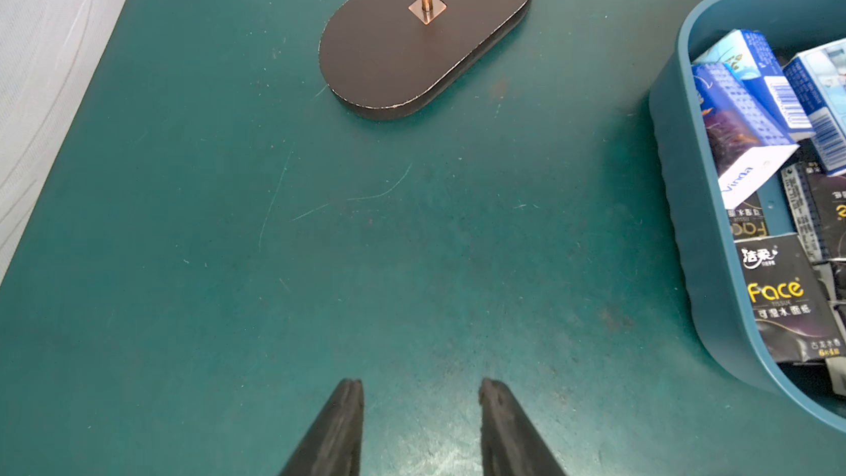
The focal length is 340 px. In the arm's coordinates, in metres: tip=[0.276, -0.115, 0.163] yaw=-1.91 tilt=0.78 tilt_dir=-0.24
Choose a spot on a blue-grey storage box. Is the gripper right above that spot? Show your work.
Blue-grey storage box: at (803, 12)
Going straight down, the gripper lands at: (443, 355)
Offset right in the image: about 0.244 m
Offset up in the image: about 0.201 m
Image right, in the arm's axes = (cos(yaw), sin(yaw)) = (cos(-1.91), sin(-1.91)) = (-0.333, -0.943)
Image up, in the arm's axes = (-sin(yaw), cos(yaw)) = (0.943, -0.333)
Move = offset right * image right + offset up * image up = 0.244 * (-0.333, -0.943) + 0.201 * (0.943, -0.333) = (0.108, -0.297) m
New position = tip + move = (0.276, -0.115) + (0.108, -0.297) = (0.384, -0.412) m
Distance to move = sqrt(0.108^2 + (-0.297)^2) = 0.316 m
Lined up (within 0.02 m)? 0.316 >= 0.02, so no
